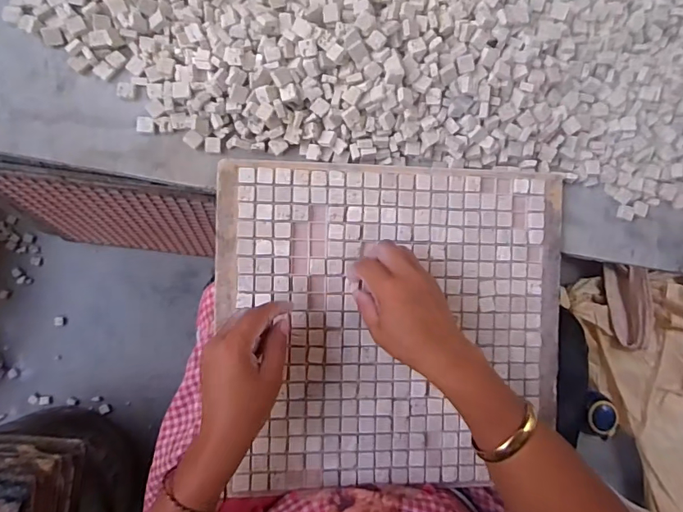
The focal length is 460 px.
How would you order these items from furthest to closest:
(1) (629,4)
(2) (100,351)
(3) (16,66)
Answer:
(2) (100,351) > (1) (629,4) > (3) (16,66)

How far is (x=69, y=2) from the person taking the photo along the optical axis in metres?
0.454

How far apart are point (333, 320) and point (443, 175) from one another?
0.183 meters

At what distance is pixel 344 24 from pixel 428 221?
205mm

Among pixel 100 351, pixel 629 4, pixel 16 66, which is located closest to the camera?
pixel 16 66

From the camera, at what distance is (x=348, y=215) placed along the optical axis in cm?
46.1

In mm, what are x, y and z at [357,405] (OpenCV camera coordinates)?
(16, 148, 463)

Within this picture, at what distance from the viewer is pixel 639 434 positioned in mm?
962

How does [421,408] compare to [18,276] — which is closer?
[421,408]

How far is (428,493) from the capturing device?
44.8cm

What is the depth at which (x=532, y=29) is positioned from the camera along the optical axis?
0.468m

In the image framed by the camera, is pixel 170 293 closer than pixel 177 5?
No

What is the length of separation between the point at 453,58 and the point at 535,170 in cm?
14.6

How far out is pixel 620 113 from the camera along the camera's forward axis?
0.489m

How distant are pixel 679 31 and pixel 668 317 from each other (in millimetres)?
713

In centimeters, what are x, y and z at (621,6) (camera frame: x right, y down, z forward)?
(30.6, -27.2, 49.6)

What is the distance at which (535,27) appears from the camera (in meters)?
0.468

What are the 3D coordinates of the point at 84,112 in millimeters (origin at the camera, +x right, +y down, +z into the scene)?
(-256, -143, 465)

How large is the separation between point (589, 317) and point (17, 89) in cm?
99.4

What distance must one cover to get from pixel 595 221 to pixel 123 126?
50.4cm

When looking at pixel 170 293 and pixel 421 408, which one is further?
pixel 170 293

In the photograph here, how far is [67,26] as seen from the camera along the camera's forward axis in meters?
0.456

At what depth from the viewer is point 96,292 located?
3.004 feet
